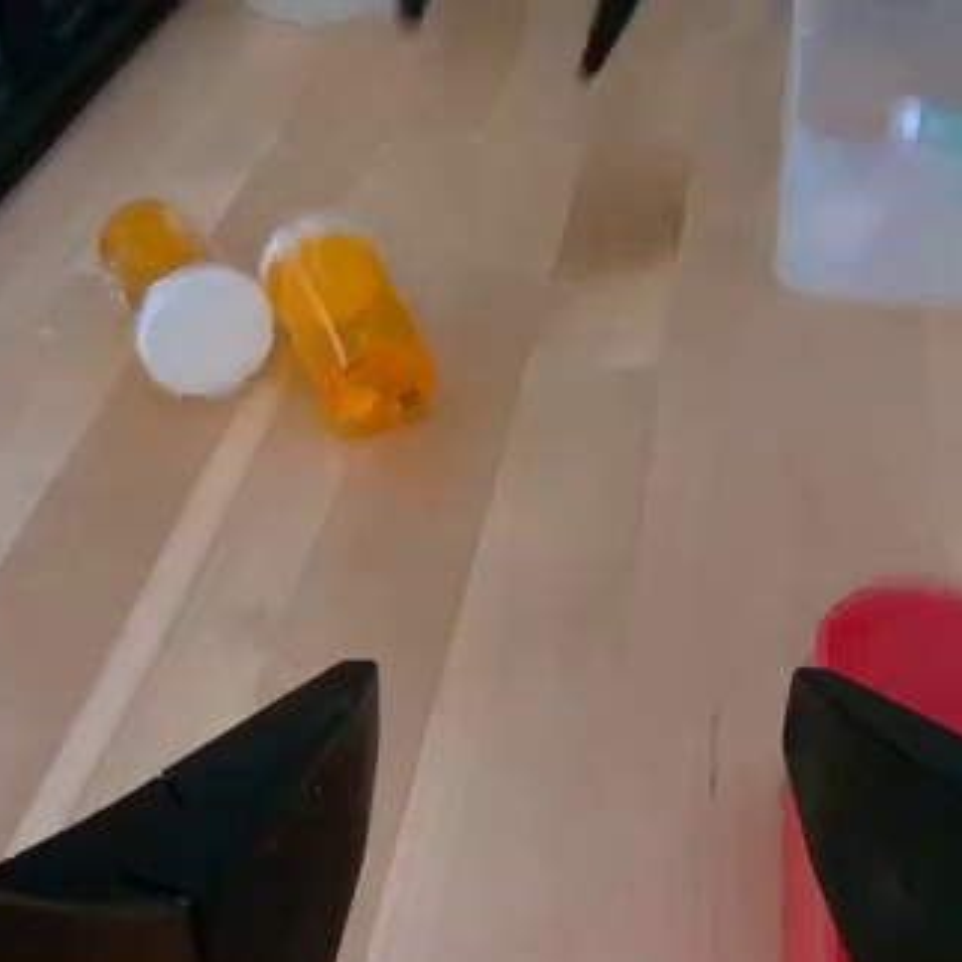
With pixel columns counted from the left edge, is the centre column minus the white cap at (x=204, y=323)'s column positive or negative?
positive
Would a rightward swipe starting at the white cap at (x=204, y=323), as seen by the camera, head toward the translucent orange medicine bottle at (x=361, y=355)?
yes
